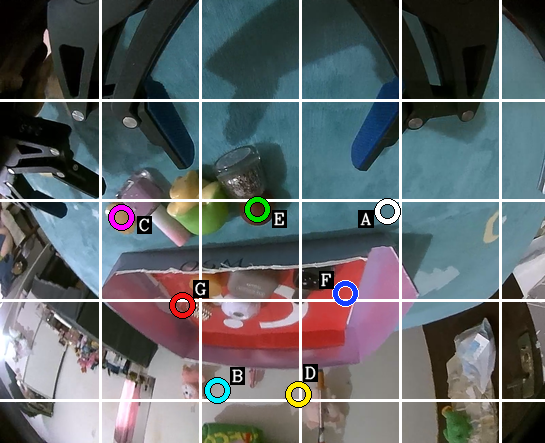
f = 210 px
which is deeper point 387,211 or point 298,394 The farther one is point 298,394.
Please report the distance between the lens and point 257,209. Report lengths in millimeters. Somewhere near 142 mm.
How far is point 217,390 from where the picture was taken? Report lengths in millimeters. Roughly 929 mm from the viewpoint.
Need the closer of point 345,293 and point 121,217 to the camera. The closer one is point 121,217.
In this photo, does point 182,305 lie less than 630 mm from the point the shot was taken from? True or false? True.
